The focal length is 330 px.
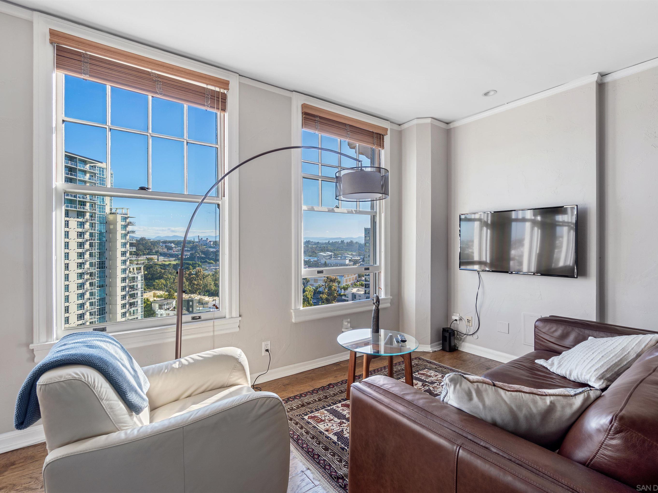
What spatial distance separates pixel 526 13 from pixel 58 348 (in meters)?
3.08

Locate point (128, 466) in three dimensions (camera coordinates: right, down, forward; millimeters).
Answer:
(-676, 741, 1111)

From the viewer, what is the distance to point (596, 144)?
9.31ft

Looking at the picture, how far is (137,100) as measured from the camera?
2412 mm

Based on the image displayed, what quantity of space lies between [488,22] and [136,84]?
8.01ft

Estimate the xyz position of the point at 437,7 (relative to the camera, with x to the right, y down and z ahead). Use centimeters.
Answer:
(66, -146, 204)

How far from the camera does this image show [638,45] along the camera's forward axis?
245 centimetres

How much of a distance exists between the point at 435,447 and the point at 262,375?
7.16 feet

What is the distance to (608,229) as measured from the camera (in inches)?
112

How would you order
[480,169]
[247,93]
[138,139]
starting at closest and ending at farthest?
[138,139]
[247,93]
[480,169]

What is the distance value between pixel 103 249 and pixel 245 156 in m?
1.28

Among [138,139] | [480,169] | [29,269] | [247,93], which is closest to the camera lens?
[29,269]

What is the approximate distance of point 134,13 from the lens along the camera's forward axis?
2.06 meters

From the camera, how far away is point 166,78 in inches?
98.4

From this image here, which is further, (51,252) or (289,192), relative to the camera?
(289,192)

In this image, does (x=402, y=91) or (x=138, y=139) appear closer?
(x=138, y=139)

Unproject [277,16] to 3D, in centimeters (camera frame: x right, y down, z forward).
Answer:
(-32, -145, 209)

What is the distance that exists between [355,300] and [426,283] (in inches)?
32.8

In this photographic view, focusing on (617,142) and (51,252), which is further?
(617,142)

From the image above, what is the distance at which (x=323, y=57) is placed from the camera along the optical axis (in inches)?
101

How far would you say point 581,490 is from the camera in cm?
72

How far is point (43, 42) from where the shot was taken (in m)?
2.05

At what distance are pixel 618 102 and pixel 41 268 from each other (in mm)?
4453
